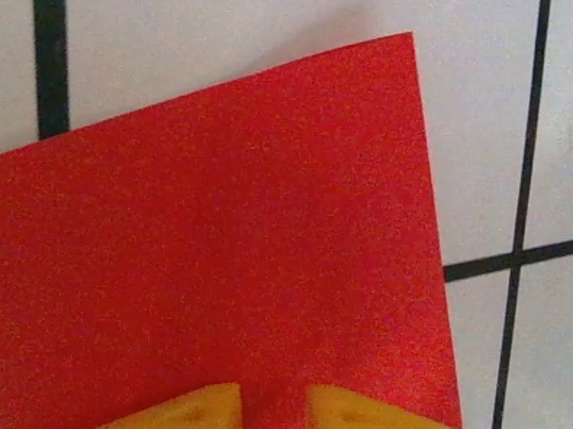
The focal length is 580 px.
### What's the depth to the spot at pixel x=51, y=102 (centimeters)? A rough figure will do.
Close to 7cm.

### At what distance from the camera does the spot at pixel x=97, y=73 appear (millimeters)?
About 72mm.

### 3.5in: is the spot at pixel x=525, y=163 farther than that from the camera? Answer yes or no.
yes

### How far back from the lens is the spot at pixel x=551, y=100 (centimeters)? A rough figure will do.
It's about 13cm away.

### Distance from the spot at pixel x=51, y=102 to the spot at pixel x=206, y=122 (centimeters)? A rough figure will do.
Best guess: 2cm.

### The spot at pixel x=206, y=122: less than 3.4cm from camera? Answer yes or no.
no

